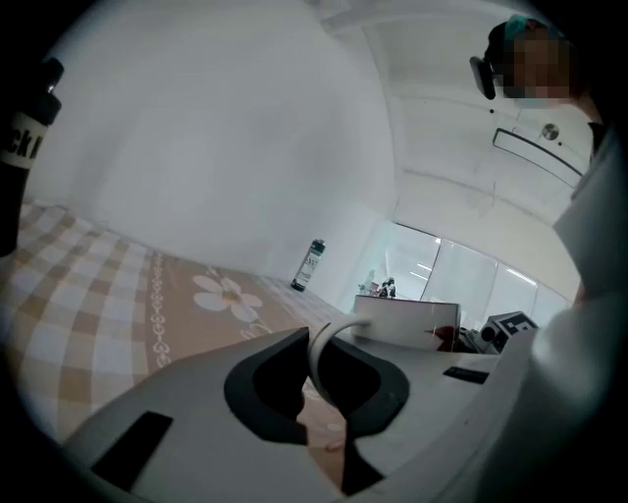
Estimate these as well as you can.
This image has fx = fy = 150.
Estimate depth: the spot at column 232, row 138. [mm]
324 mm

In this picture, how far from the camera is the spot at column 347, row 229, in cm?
111.5 cm

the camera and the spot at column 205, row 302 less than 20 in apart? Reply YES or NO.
YES

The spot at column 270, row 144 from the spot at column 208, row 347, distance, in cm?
55.1 cm

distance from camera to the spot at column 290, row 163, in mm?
514 mm

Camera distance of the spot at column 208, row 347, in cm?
15.1 cm

